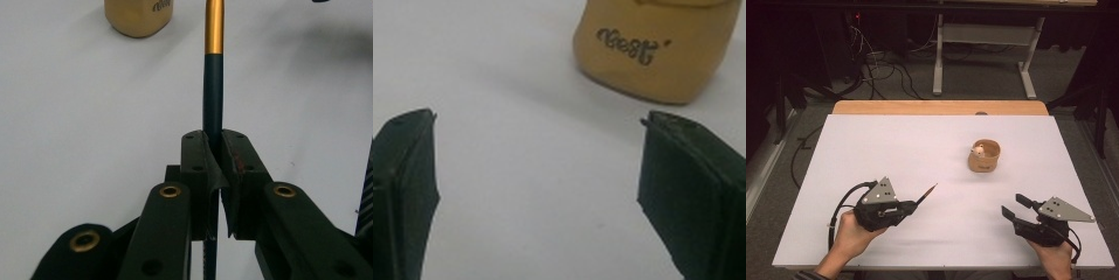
Which sits further from the lens, the spot at <419, 171> or the tan pot at <666, 21>?
(A) the spot at <419, 171>
(B) the tan pot at <666, 21>
(B)
Find the distance between the spot at <481, 268> and the camera.
(A) 0.11 m
(B) 0.08 m
(C) 0.05 m
(D) 0.17 m
(D)
What depth does the camera see the spot at <462, 93> at?
(A) 0.55 m
(B) 0.05 m
(C) 0.25 m
(D) 0.12 m
(C)
Is the spot at <596, 231> at less than 0.084 m from the camera?
(A) Yes
(B) No
(B)
I'm trying to tell which is farther from the camera, the spot at <635, 19> or the spot at <425, 175>.
(A) the spot at <425, 175>
(B) the spot at <635, 19>
(B)
Give me the range from the camera to the spot at <654, 34>.
(A) 0.10 m
(B) 0.22 m
(B)
